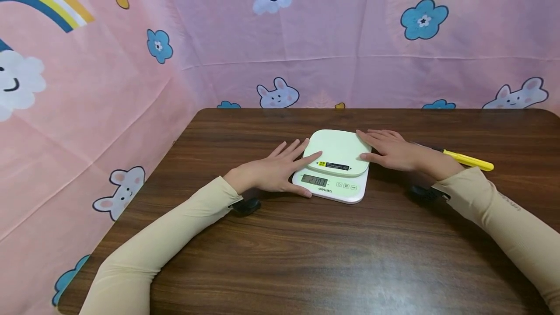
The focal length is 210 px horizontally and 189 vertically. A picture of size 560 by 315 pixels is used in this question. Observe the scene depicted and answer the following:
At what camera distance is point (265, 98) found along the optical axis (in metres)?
0.652

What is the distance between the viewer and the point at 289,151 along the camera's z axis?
1.555 feet

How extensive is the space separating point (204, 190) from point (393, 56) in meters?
0.541

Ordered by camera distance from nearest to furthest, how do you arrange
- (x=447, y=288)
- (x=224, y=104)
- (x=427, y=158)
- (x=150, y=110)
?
(x=447, y=288)
(x=427, y=158)
(x=150, y=110)
(x=224, y=104)

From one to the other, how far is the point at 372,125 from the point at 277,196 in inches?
13.63

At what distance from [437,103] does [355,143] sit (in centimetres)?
31.6

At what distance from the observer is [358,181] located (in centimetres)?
43.0

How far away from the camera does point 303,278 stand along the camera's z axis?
32.9cm

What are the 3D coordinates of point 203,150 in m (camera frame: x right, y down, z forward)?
(-0.228, -0.018, 0.564)

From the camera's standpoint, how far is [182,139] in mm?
605

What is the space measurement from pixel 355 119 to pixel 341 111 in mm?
51

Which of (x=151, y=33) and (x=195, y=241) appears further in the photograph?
(x=151, y=33)

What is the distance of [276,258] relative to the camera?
353 mm

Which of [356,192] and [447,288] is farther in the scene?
[356,192]

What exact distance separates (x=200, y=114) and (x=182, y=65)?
0.164 m

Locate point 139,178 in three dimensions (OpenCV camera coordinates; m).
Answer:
(-0.342, 0.054, 0.484)

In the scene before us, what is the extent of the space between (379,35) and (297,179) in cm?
40.5

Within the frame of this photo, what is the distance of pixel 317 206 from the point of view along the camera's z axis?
1.363ft

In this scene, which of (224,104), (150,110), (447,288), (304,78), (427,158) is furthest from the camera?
(224,104)

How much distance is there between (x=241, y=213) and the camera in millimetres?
392

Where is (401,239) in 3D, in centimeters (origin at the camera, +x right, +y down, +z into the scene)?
(19.3, 15.7, 35.9)

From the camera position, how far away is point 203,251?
372 millimetres

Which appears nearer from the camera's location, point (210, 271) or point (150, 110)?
point (210, 271)
